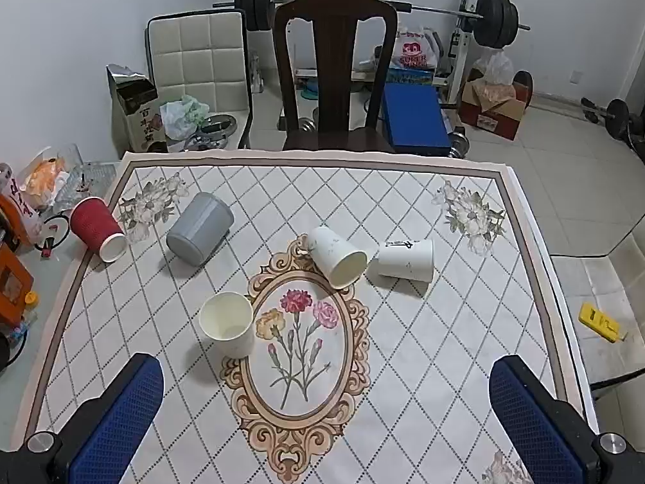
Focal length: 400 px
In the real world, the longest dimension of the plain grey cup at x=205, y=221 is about 0.12 m.
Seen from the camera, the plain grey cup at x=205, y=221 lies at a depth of 0.63 m.
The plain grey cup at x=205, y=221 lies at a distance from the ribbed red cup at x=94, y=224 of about 0.22 m.
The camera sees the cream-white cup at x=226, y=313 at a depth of 0.53 m.
